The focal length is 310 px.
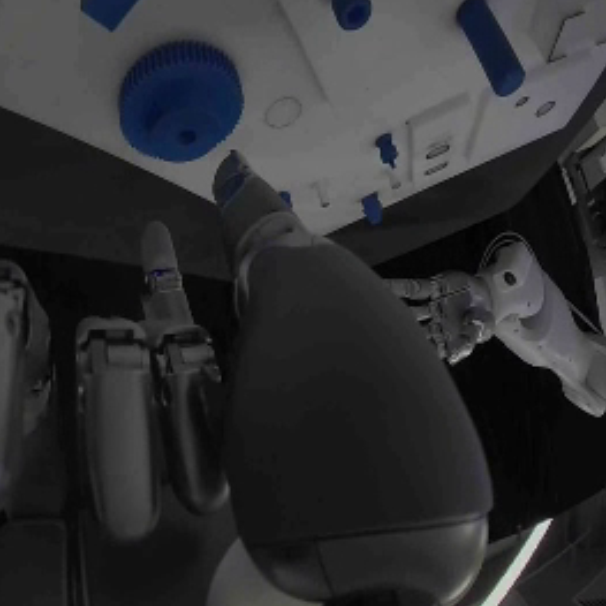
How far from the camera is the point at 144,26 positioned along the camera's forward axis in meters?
0.092

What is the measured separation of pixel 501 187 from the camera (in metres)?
0.483

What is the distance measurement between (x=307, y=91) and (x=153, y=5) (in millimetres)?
95

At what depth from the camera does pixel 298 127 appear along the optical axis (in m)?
0.190

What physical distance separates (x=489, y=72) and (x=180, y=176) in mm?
187

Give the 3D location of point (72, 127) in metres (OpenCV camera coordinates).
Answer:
(-0.114, -0.072, 0.117)

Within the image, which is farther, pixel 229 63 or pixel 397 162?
pixel 397 162

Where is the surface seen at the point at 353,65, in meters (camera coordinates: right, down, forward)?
(0.028, -0.092, 0.136)

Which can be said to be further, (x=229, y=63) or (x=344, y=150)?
(x=344, y=150)

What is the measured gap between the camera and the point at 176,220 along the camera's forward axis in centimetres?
25.4

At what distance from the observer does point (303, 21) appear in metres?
0.105

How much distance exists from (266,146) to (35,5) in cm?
15.2

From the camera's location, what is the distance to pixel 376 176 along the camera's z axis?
0.984 feet

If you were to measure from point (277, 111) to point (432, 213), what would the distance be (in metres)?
0.407

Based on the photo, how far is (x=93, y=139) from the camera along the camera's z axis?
131 mm

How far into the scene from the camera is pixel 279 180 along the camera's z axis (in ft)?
0.807

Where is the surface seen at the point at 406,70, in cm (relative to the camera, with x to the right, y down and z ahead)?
(6.1, -9.9, 14.9)

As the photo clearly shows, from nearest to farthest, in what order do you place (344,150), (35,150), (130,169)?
(35,150) < (130,169) < (344,150)

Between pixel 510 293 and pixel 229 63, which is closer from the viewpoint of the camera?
pixel 229 63

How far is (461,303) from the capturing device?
0.409 metres

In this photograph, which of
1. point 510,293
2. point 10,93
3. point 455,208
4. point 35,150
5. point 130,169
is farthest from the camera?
point 455,208

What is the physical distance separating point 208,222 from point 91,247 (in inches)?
4.49
